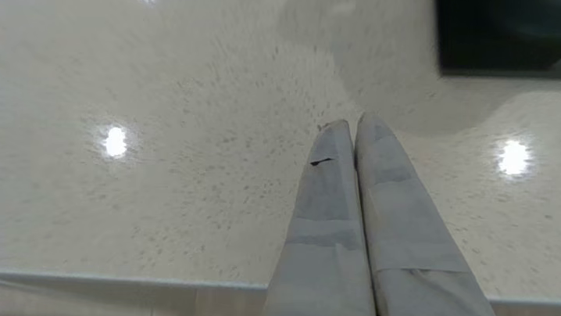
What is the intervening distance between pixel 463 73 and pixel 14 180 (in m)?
0.371

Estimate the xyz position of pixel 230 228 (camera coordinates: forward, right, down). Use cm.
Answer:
(38.2, -3.7, 5.3)

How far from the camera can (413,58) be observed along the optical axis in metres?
0.423

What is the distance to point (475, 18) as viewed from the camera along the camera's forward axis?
424 millimetres

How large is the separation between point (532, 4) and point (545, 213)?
16.4 centimetres

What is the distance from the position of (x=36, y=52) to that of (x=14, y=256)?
0.178 metres

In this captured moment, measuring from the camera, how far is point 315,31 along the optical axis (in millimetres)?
438

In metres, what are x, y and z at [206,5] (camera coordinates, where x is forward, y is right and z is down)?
(0.454, -0.065, -0.136)

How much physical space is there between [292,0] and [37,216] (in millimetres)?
276

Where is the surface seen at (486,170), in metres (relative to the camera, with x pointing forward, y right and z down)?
(0.387, 0.161, 0.010)

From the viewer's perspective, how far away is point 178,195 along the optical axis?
1.291ft

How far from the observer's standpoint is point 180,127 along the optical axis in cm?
41.4

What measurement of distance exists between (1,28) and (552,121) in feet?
1.575

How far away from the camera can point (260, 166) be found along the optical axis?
15.64 inches

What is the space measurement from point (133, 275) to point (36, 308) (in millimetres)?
1091

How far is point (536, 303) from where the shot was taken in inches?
13.74

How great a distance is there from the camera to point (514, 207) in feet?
1.232

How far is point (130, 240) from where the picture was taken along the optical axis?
38.3cm
